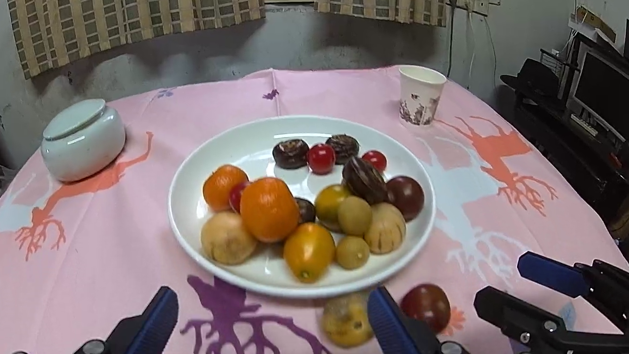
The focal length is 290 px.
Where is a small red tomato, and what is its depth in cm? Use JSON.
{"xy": [320, 158], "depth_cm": 30.2}
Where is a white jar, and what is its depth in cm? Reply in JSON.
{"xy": [84, 137], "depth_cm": 32.6}
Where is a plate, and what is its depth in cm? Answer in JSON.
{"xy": [246, 145], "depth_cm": 34.8}
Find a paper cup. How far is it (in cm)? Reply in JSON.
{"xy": [421, 83], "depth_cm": 33.0}
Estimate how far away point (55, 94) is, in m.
0.872
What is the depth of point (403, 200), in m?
0.233
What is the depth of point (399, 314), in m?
0.092
